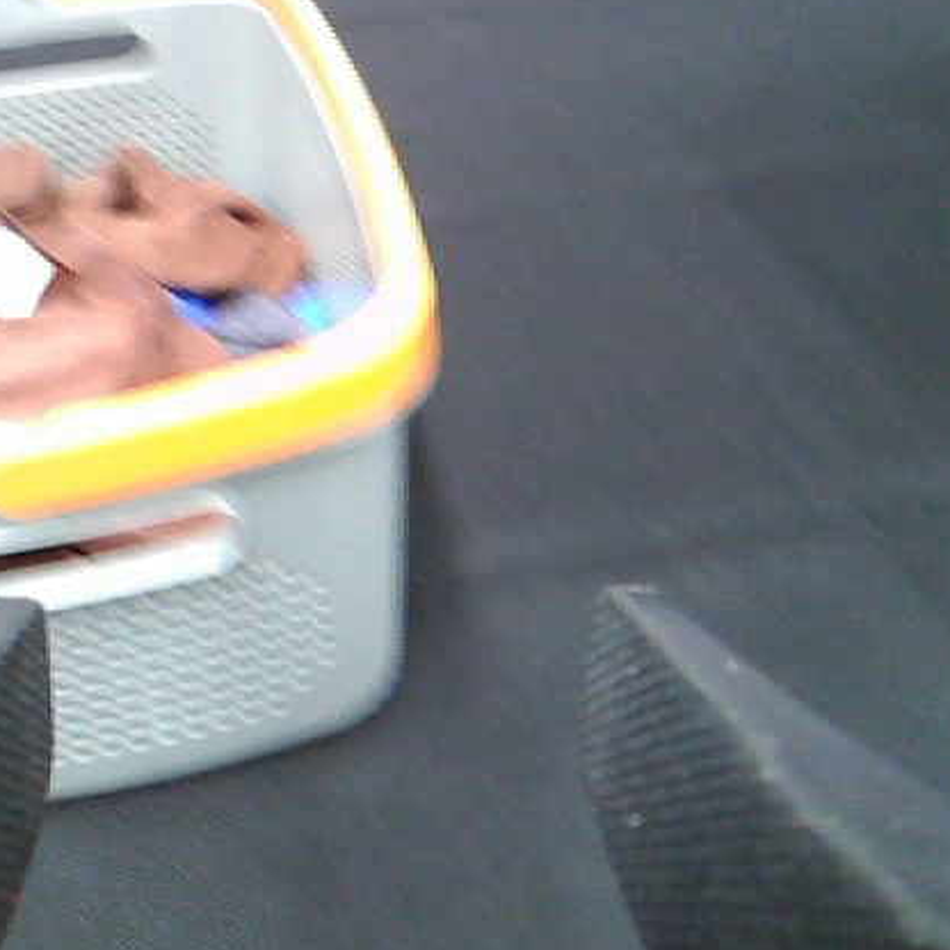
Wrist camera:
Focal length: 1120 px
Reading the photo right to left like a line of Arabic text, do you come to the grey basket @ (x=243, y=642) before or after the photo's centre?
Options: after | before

after

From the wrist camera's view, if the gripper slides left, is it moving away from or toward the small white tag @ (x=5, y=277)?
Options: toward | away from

toward

